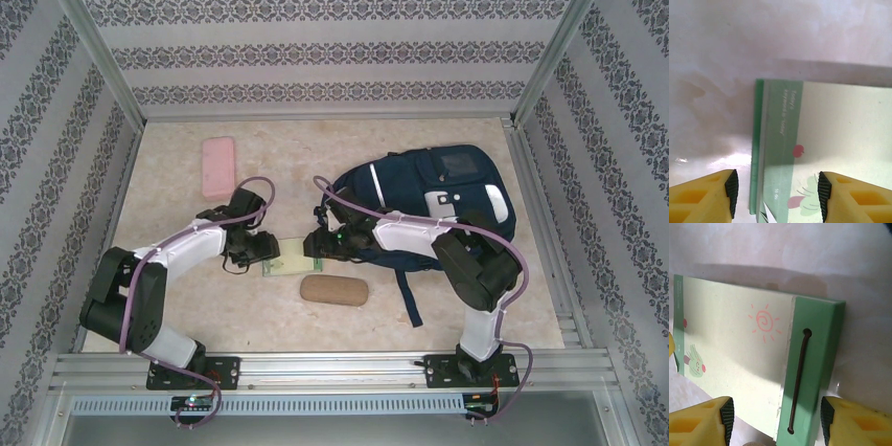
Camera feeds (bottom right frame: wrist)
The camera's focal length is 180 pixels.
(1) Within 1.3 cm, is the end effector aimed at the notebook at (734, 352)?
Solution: No
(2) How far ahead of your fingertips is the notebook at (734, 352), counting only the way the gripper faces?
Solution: 3.3 cm
